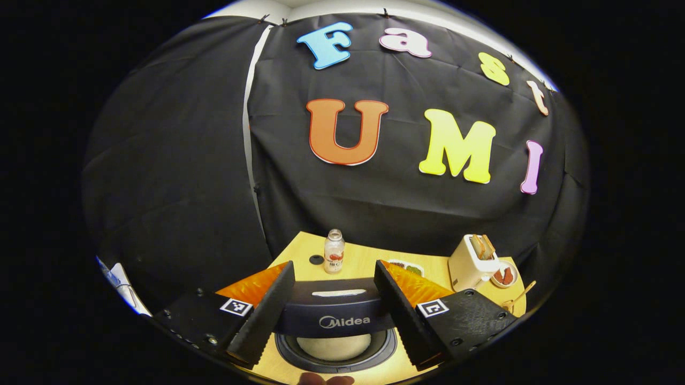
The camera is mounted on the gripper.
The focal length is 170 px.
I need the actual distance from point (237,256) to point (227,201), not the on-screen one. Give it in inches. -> The distance is about 14.2 in.
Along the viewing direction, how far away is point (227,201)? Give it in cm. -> Somewhere near 65.0 cm.
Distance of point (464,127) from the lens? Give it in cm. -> I'd estimate 48.9 cm.
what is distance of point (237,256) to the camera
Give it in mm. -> Looks like 739 mm.
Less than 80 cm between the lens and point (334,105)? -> Yes
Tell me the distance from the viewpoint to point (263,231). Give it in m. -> That's 0.878 m.
